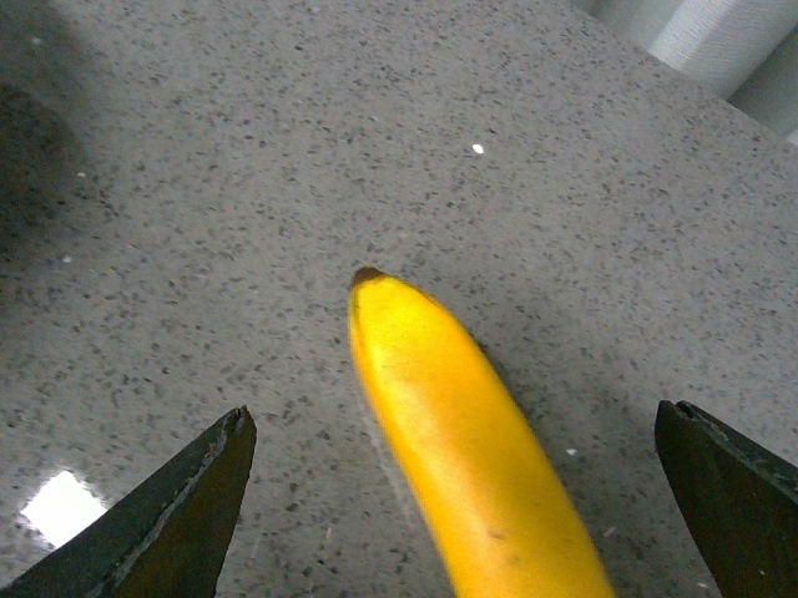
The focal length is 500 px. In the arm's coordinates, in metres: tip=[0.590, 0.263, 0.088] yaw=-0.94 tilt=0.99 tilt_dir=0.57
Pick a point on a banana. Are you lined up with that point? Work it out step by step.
Banana: at (461, 436)
Going straight down, the gripper lands at: (425, 433)
Gap right in the picture ~ 0.008 m
Gap up in the picture ~ -0.001 m
Picture right, in the arm's axes = (cos(yaw), sin(yaw)) = (cos(-0.94), sin(-0.94)) = (0.590, -0.808)
Picture up, in the arm's axes = (-sin(yaw), cos(yaw)) = (0.808, 0.590)
Move = gap right * picture right + gap up * picture up = 0.008 * (0.590, -0.808) + (-0.001) * (0.808, 0.590) = (0.004, -0.007) m
Target = tip + move = (0.590, 0.263) + (0.004, -0.007) = (0.594, 0.256) m
Distance to move = sqrt(0.004**2 + (-0.007)**2) = 0.008 m
Lined up (within 0.02 m)? 0.008 < 0.02, so yes
